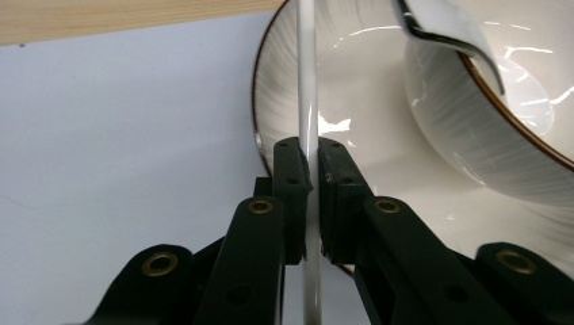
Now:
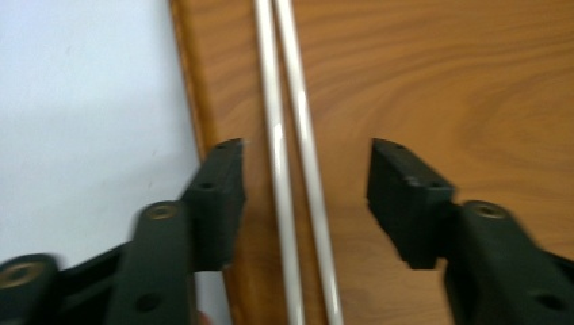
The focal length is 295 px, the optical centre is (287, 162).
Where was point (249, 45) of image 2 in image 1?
out of view
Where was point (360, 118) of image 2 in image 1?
out of view
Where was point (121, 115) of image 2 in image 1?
out of view
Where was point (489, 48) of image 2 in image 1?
out of view
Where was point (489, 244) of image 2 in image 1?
on the gripper
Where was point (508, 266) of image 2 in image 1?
on the gripper
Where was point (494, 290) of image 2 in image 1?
on the gripper
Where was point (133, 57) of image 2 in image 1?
out of view
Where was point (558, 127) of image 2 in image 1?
out of view
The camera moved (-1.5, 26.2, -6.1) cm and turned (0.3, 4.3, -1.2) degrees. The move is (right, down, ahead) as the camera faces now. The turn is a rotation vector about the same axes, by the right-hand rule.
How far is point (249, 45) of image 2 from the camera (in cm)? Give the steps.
Same point in image 1: out of view, so can't triangulate
Estimated depth ≈ 14.0 cm
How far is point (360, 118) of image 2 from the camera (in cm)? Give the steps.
Same point in image 1: out of view, so can't triangulate
Estimated depth ≈ 14.2 cm
